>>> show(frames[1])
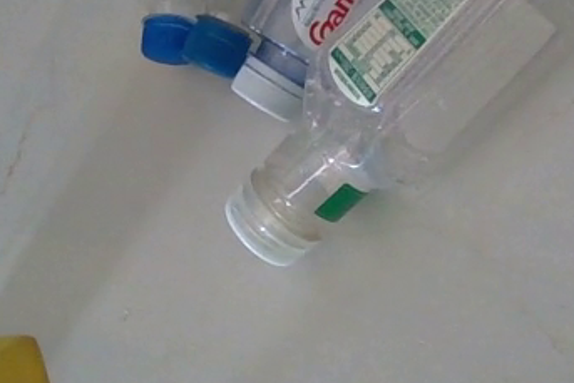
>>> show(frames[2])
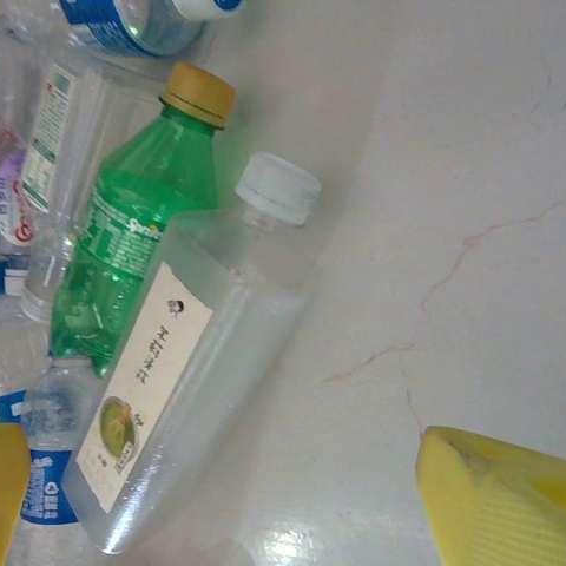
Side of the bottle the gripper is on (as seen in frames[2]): right
